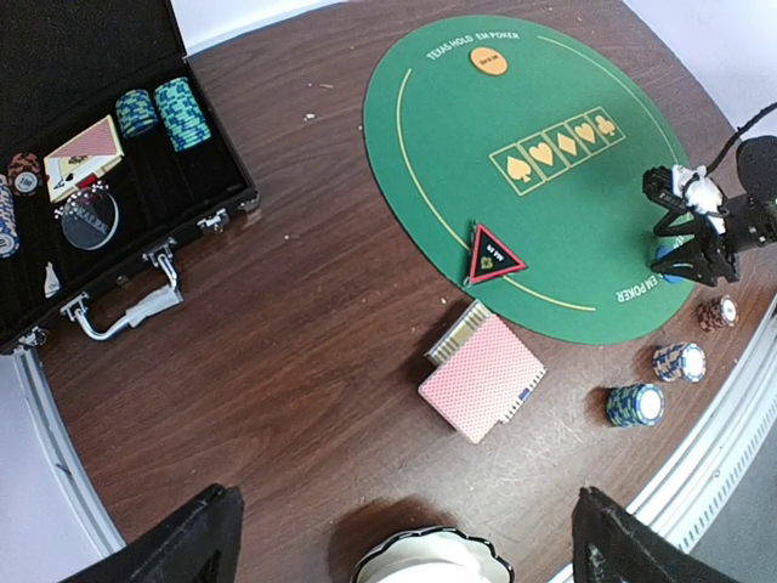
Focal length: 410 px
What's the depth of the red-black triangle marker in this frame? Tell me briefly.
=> 371 mm or so.
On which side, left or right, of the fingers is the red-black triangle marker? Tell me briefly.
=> Going by the photo, right.
